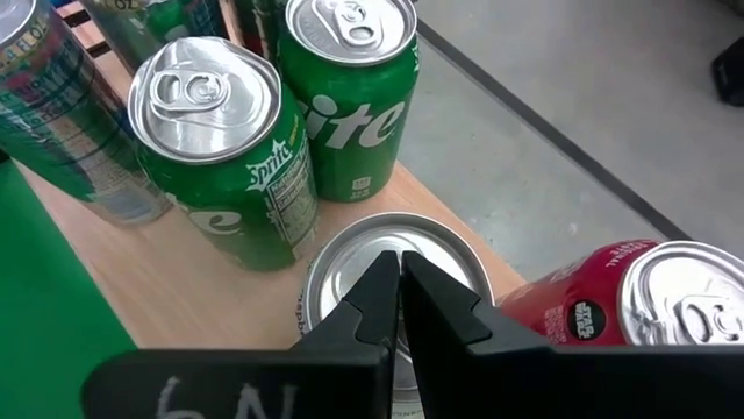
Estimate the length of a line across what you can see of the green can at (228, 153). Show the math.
Actual size ≈ 5.7 cm
Edge pixels: (176, 203), (292, 94)
Size in the image = √((292 − 176)² + (203 − 94)²) = 159 px
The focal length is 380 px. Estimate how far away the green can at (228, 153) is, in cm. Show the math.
Distance = focal length × actual size ÷ size in the image = 380 × 5.7 ÷ 159 = 13.6 cm
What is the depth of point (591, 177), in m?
1.44
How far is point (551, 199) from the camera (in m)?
1.38
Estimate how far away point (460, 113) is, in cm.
150.9
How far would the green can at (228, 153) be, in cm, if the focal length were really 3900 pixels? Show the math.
Distance = focal length × actual size ÷ size in the image = 3900 × 5.7 ÷ 159 = 139.8 cm
